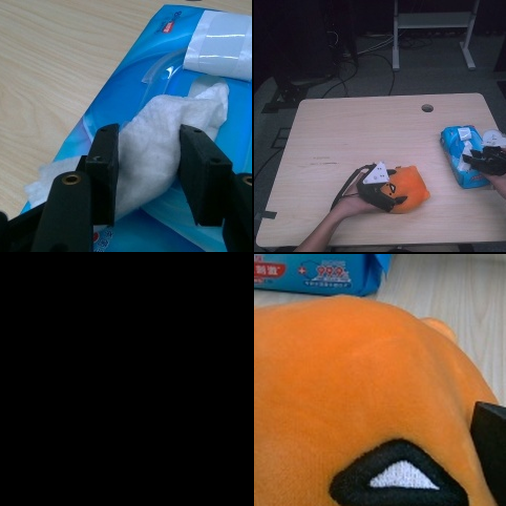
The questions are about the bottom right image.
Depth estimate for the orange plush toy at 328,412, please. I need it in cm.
about 7.4 cm
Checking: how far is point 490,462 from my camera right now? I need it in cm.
about 9.2 cm
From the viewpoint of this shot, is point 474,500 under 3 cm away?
no
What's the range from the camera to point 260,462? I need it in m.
about 0.068 m
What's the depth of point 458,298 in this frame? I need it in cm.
about 30.0 cm
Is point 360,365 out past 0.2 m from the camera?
no
